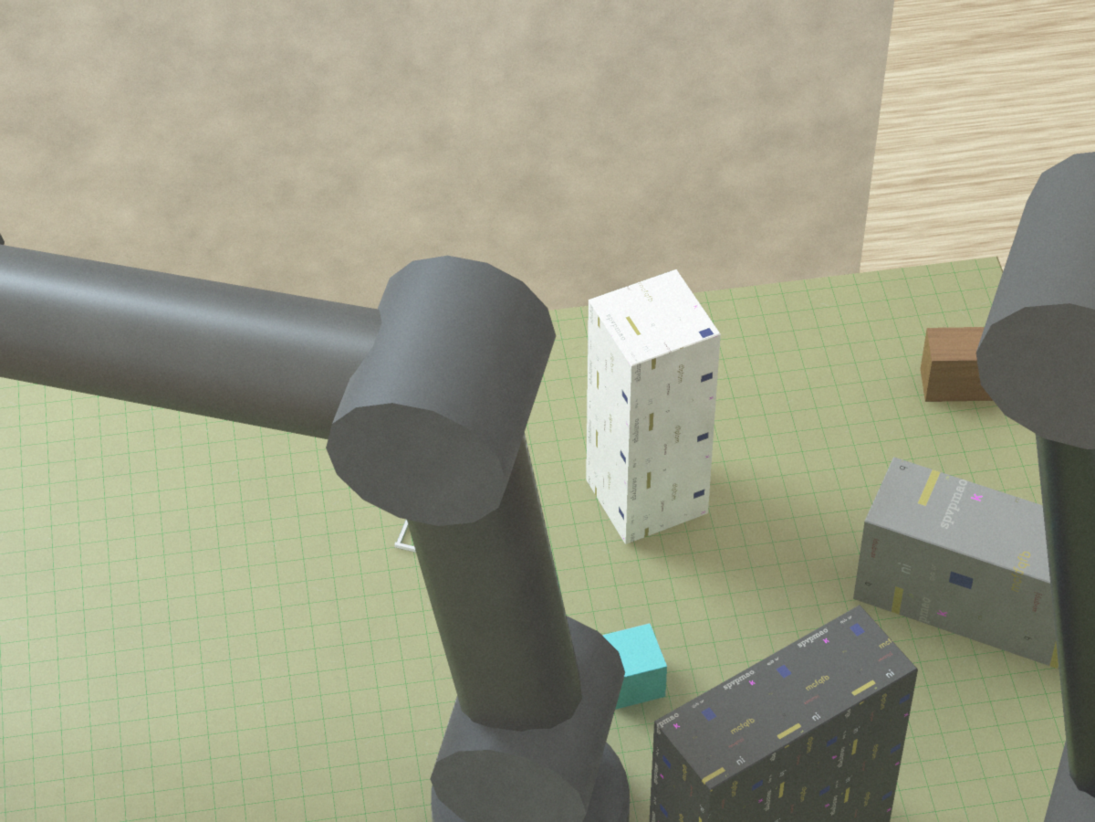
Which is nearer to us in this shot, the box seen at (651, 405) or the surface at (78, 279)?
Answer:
the surface at (78, 279)
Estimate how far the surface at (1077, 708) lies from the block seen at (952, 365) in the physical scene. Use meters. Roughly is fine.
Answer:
about 0.6 m
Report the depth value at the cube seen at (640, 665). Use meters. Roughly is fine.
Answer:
about 1.8 m
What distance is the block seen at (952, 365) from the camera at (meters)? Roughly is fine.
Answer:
about 1.9 m
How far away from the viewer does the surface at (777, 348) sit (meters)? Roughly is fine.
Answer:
about 2.0 m
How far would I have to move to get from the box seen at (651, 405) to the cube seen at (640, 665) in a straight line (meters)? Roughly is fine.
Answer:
about 0.2 m
